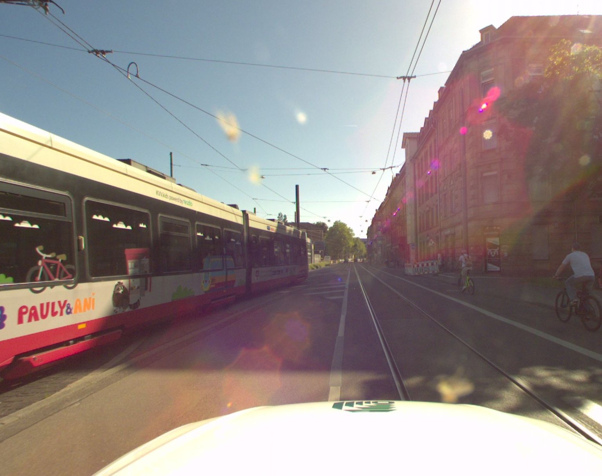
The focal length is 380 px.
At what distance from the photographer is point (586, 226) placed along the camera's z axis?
73.7 feet

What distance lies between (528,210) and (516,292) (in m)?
11.8

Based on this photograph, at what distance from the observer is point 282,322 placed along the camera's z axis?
9282 mm

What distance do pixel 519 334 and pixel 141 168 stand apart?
851cm

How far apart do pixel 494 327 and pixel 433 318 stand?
1655mm

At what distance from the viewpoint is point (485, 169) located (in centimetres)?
2456

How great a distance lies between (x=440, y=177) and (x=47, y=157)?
1352 inches

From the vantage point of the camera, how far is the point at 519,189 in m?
23.1

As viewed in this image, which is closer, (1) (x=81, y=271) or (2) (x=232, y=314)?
(1) (x=81, y=271)

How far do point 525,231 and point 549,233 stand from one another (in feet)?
5.60

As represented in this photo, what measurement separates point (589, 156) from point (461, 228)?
12.9 metres

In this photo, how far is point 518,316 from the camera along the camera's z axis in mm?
8678

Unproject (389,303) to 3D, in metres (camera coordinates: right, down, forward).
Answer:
(3.03, 2.14, 12.29)

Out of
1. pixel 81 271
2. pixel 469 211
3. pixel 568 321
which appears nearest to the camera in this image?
pixel 81 271

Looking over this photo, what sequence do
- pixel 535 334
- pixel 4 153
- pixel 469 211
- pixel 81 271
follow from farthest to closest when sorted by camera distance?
pixel 469 211
pixel 535 334
pixel 81 271
pixel 4 153

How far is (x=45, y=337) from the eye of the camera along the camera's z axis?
5.42m

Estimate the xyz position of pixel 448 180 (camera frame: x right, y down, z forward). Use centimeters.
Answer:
(1321, -502, 3225)

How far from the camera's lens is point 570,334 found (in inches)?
257

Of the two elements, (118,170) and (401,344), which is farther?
(118,170)

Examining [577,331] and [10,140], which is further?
[577,331]

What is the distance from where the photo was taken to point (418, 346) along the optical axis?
6238 millimetres

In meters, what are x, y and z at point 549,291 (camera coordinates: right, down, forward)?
(9.79, 2.07, 13.54)

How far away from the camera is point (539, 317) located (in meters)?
8.58
